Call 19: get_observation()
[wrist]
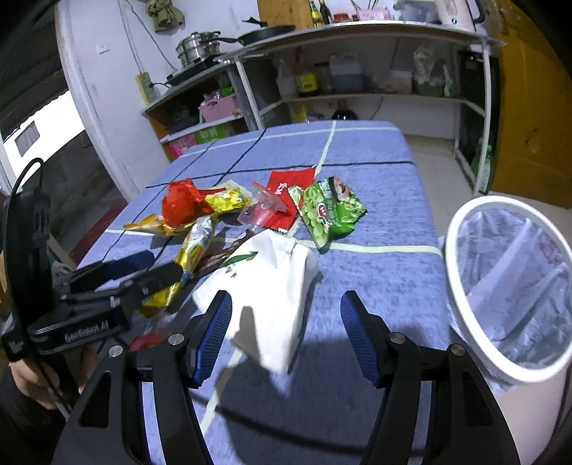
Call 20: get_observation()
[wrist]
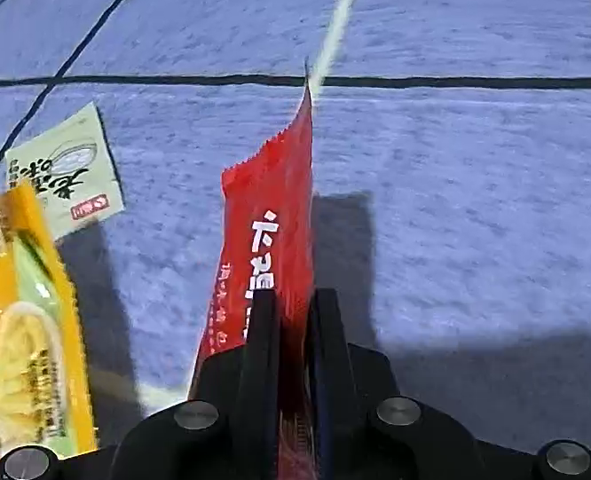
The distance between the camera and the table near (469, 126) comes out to 20.8 centimeters.
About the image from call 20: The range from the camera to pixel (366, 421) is 8.0 centimeters.
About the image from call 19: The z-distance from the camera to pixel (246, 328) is 13.2 centimeters.
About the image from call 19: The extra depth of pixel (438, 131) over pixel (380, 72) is 17.4 centimeters.
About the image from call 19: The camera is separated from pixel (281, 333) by 12.5 centimeters.
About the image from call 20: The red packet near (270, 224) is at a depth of 14.3 centimeters.
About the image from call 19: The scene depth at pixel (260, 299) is 13.9 centimeters.
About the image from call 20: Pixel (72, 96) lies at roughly 28.5 centimeters from the camera.
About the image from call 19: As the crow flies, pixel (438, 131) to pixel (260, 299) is 138.4 centimeters.
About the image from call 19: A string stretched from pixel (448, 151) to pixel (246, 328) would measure 142.1 centimeters.
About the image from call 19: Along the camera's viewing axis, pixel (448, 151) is 95.8 centimeters out.
